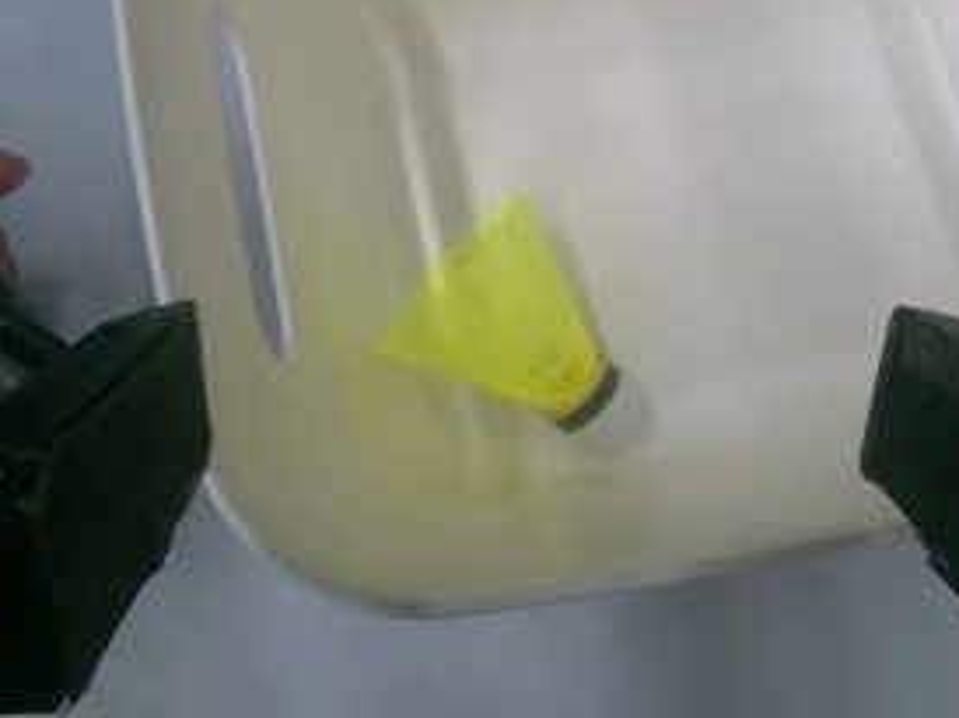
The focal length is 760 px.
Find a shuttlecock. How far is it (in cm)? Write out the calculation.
Location: (488, 327)
Endpoints: (442, 262), (593, 413)
Apparent size = sqrt((593 - 442)**2 + (413 - 262)**2) = 214 px
Real size ~ 7.2 cm
Depth = focal length * real size / apparent size = 760 * 7.2 / 214 = 25.6 cm
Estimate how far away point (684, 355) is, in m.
0.255
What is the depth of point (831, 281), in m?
0.255
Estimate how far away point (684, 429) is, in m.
0.251
